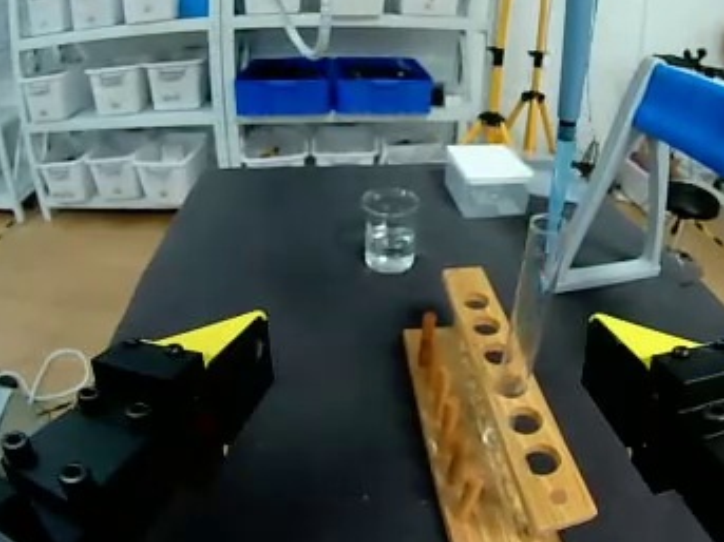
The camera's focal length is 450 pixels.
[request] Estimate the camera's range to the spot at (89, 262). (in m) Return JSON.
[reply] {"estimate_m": 1.78}
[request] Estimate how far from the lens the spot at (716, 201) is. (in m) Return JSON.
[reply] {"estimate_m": 1.47}
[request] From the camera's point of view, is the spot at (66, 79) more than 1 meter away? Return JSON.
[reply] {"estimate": true}
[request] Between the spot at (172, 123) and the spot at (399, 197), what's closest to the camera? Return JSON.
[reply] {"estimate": "spot at (399, 197)"}
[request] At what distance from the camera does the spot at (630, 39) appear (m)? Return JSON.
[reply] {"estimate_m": 2.14}
